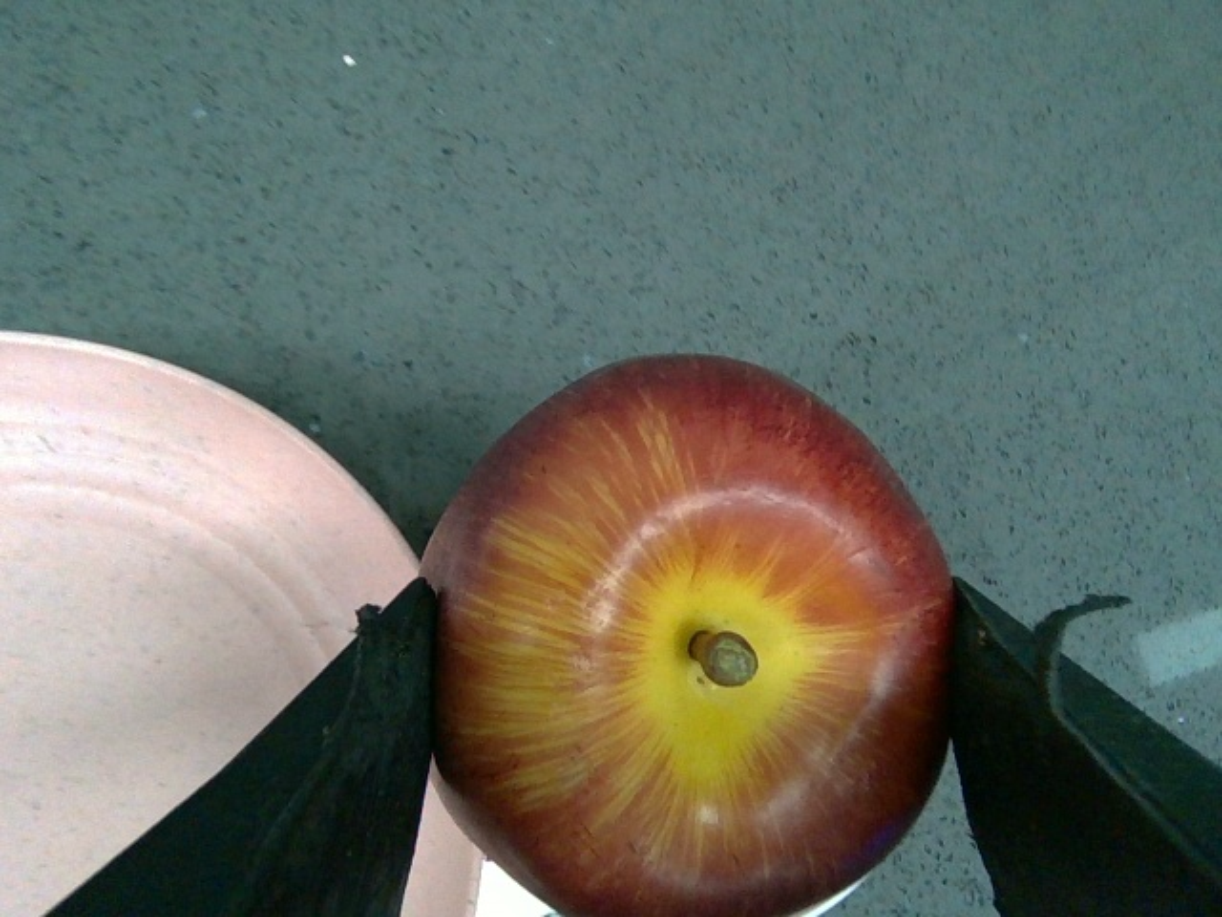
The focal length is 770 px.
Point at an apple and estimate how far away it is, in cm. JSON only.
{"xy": [684, 572], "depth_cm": 8.9}
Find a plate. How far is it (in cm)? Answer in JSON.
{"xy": [193, 554], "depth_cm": 19.1}
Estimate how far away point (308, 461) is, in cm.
18.5
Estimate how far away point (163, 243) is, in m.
0.220
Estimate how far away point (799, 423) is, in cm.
9.6
